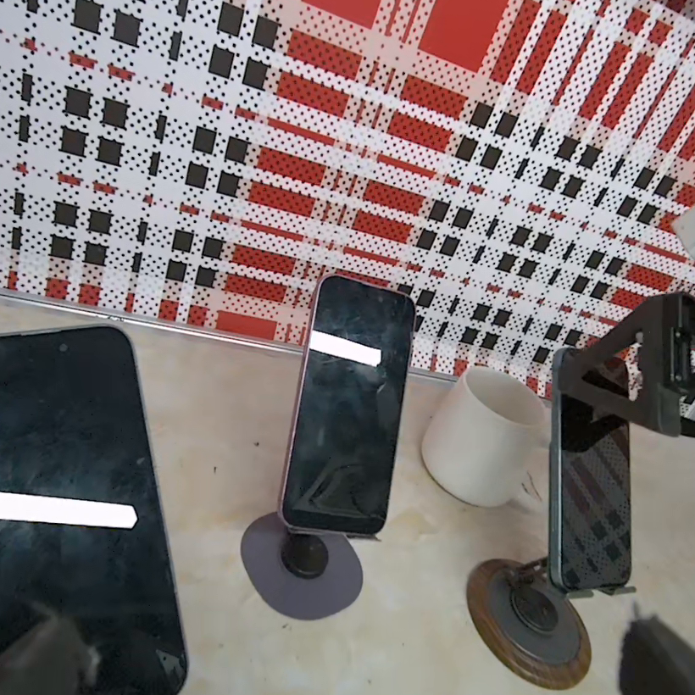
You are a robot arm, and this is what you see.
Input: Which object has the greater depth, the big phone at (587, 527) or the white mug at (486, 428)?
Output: The white mug.
